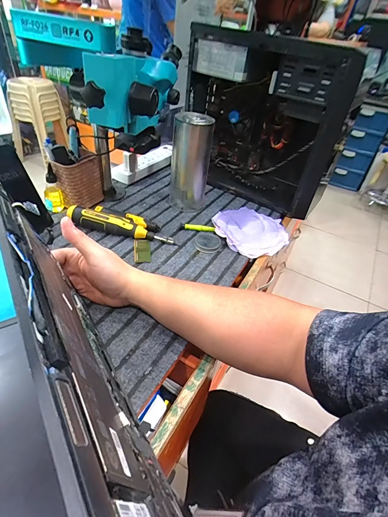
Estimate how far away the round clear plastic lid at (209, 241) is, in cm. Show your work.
Opposite edges: (194, 242), (221, 242)
True size ≈ 5.7 cm
Size in the image = 221 − 194 = 27 px
Focal length ≈ 290 px
Depth = focal length × true size / size in the image = 290 × 5.7 / 27 = 61.2 cm
